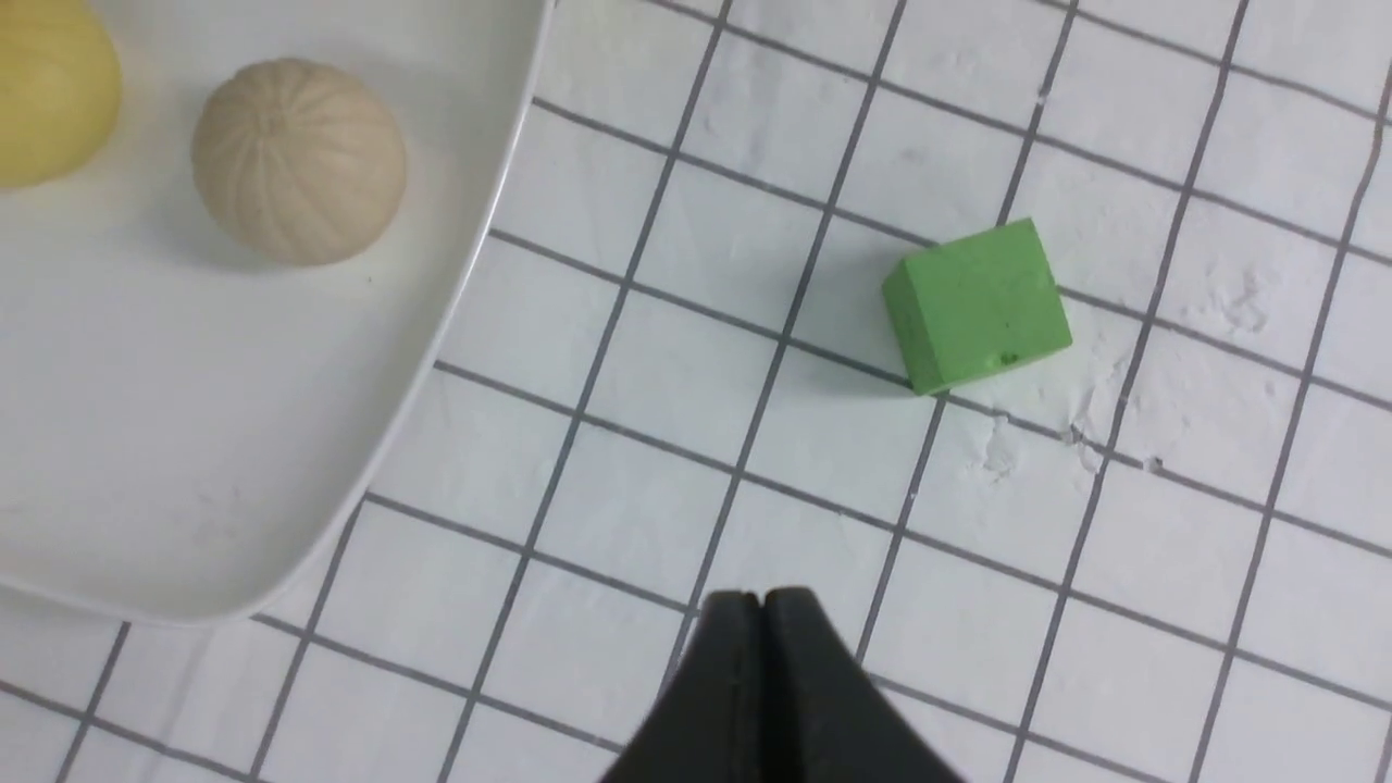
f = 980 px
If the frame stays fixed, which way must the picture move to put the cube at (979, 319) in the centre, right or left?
Left
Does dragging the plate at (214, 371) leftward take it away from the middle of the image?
Yes
